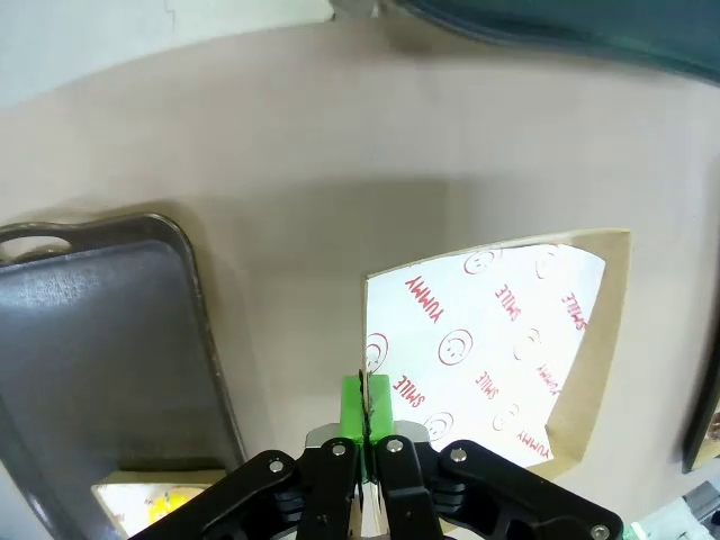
Of the pair the spot at pixel x=711, y=284 and the spot at pixel x=356, y=144, the one farther out is the spot at pixel x=711, y=284.
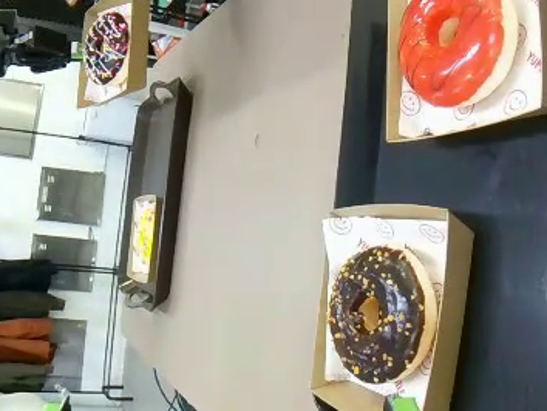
Of the pair the spot at pixel x=380, y=288 and the spot at pixel x=50, y=59, the one farther out is the spot at pixel x=50, y=59.
